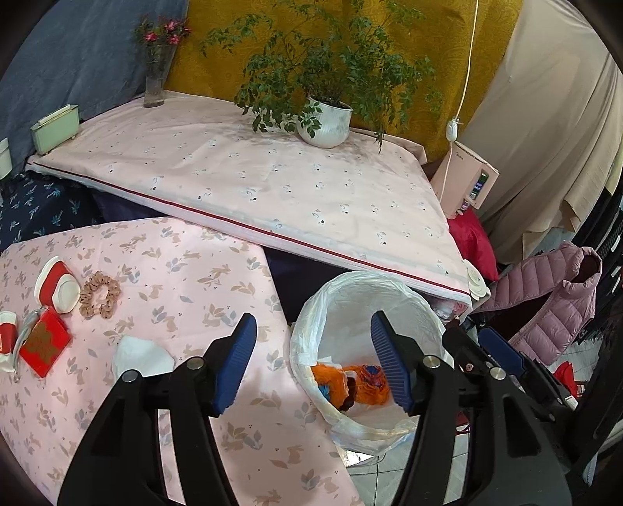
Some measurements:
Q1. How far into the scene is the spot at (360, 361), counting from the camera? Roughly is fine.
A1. 48 cm

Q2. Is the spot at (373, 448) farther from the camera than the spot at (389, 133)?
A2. no

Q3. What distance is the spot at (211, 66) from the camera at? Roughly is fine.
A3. 71 cm

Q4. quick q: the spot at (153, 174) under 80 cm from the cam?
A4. yes

